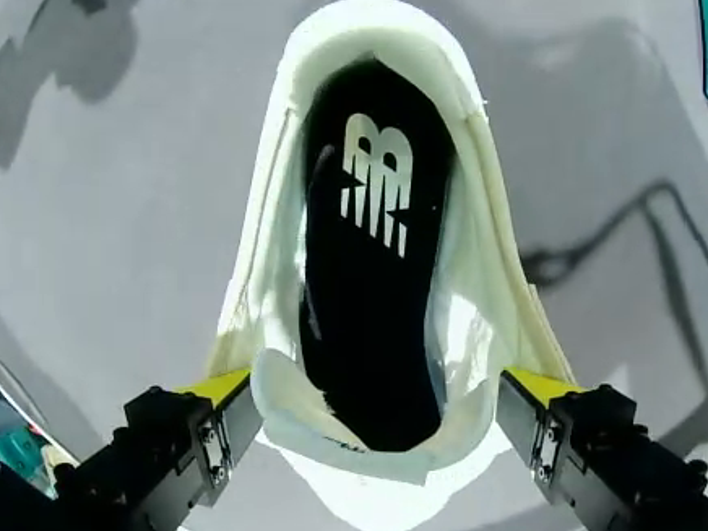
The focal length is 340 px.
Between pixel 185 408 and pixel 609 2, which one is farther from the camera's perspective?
pixel 609 2

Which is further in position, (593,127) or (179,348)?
(179,348)

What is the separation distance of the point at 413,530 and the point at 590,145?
1.147 ft

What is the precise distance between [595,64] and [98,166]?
0.355 m

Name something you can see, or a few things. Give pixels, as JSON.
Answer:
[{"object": "black insole", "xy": [374, 250]}, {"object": "shoe", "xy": [487, 250]}]

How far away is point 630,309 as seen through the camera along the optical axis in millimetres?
185

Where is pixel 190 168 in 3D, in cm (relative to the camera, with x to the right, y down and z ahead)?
(-10.4, -6.0, 19.3)

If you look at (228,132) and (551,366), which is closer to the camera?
(551,366)

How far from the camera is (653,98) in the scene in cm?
14.8

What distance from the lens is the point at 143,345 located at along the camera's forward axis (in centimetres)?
22.9

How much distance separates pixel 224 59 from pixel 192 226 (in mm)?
108

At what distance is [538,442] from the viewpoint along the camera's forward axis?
0.073 metres

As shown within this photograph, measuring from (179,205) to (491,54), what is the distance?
0.212m

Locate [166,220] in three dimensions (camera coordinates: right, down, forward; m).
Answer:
(-0.125, -0.029, 0.203)

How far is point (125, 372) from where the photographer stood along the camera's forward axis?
0.239m

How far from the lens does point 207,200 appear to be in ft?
0.646

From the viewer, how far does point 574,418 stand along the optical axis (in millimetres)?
61

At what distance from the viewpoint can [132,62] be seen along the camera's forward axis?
0.180 m
